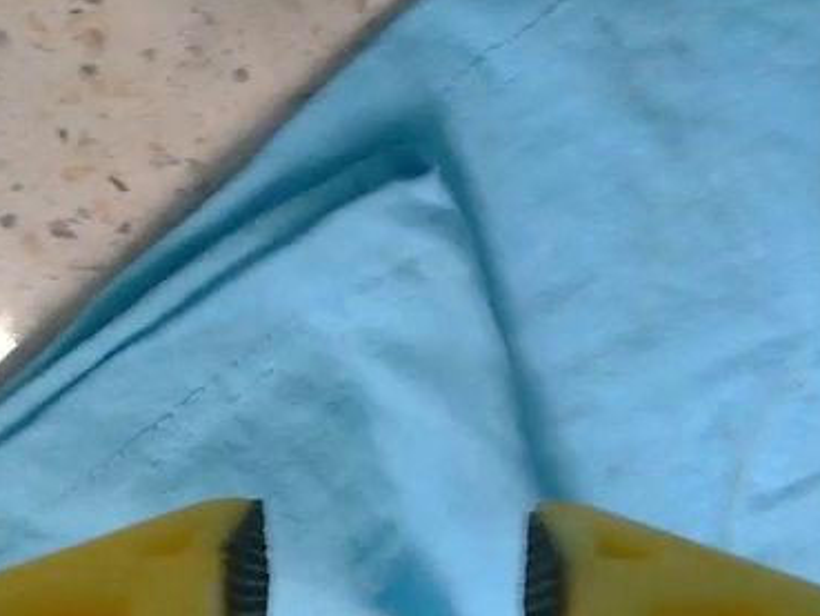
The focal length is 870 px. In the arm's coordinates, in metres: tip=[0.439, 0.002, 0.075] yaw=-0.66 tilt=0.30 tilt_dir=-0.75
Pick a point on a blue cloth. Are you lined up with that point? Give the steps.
Blue cloth: at (714, 138)
Where the gripper would land: (285, 260)
Gap right in the picture ≈ 0.079 m
Gap up in the picture ≈ 0.013 m
Picture right, in the arm's axes = (cos(yaw), sin(yaw)) = (cos(-0.66), sin(-0.66)) = (0.790, -0.613)
Picture up, in the arm's axes = (-sin(yaw), cos(yaw)) = (0.613, 0.790)
Move = gap right · picture right + gap up · picture up = 0.079 · (0.790, -0.613) + 0.013 · (0.613, 0.790) = (0.070, -0.038) m
Goal = tip + move = (0.439, 0.002) + (0.070, -0.038) = (0.509, -0.036) m
Distance to move = √(0.070² + (-0.038)²) = 0.080 m
Lined up (within 0.02 m)? 0.080 ≥ 0.02, so no
